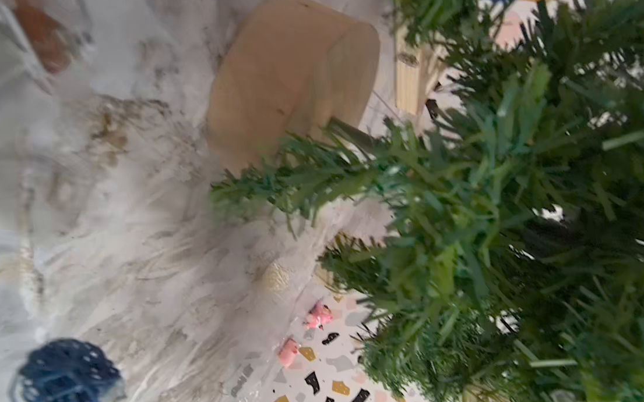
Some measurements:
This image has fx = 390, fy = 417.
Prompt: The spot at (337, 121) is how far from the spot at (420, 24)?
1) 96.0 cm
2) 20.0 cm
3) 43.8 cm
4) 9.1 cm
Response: 4

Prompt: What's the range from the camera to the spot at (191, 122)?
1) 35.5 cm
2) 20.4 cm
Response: 2

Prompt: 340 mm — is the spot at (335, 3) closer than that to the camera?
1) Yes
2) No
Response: 1

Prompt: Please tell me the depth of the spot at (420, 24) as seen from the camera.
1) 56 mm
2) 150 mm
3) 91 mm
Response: 2

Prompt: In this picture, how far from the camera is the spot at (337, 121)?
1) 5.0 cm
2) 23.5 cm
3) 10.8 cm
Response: 2

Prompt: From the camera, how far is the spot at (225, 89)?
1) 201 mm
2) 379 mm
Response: 1

